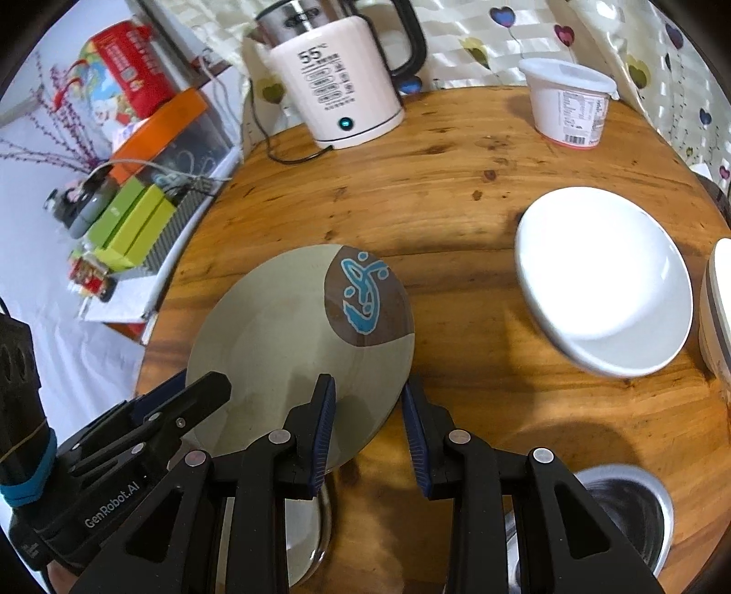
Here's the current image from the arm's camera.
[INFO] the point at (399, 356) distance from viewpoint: 123 mm.
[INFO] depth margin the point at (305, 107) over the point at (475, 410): 148 mm.
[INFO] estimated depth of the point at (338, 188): 291 mm.
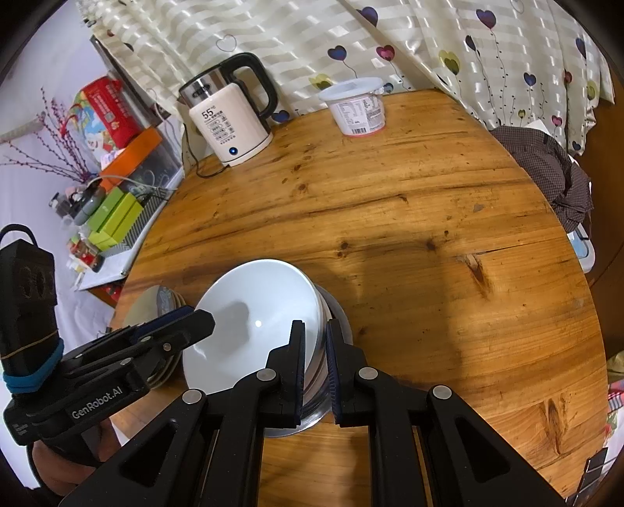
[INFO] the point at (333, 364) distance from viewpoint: 85 mm.
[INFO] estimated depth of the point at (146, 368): 92 mm.
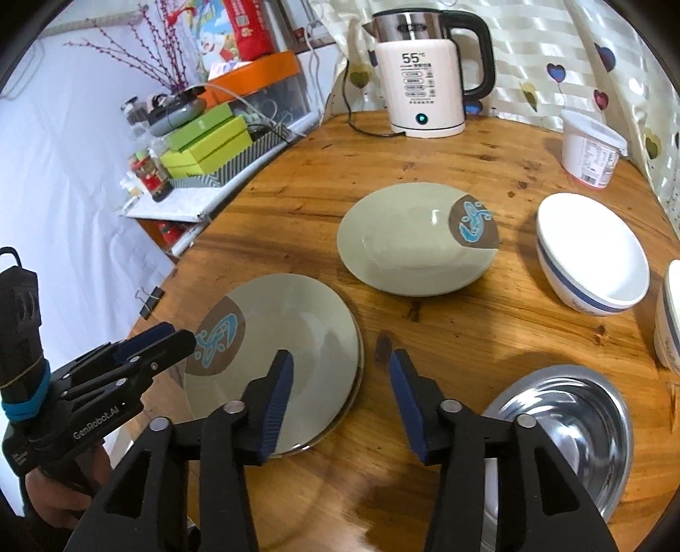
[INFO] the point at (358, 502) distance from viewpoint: 126 mm.
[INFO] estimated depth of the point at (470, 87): 336 mm.
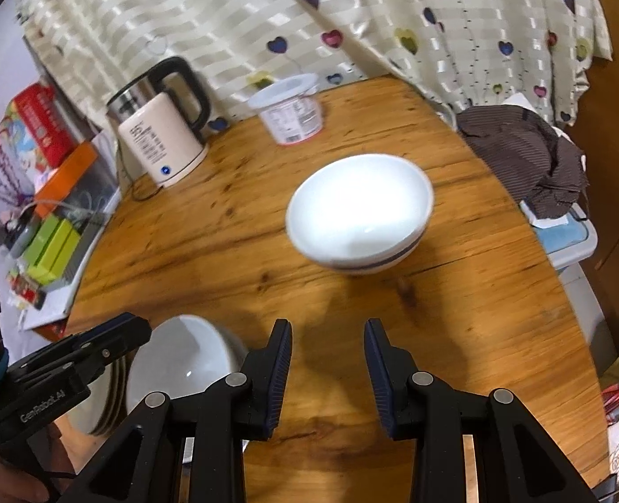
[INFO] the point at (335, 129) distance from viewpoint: 401 mm.
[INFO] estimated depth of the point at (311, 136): 406 mm.
